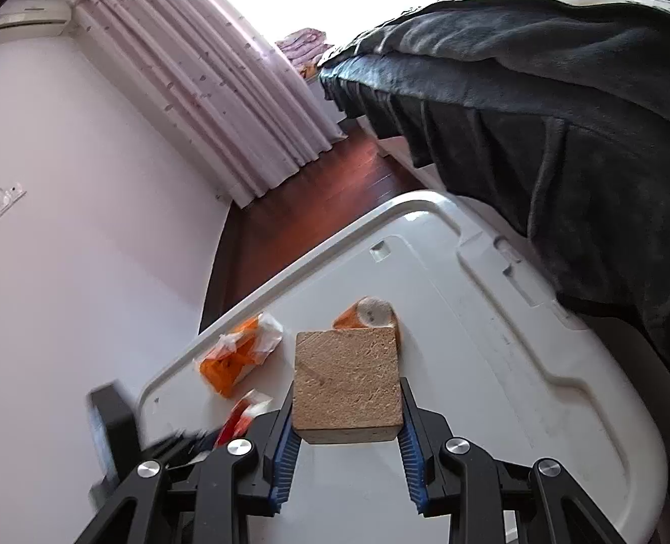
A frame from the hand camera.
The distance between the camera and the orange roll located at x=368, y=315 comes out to 253 mm.
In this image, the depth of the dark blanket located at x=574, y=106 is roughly 126 mm.
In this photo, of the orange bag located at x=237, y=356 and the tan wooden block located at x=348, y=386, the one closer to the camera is the tan wooden block.
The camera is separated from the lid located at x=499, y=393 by 181 mm.
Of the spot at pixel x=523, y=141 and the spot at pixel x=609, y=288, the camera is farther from the spot at pixel x=523, y=141.
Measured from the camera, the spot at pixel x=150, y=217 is 1192 mm away.
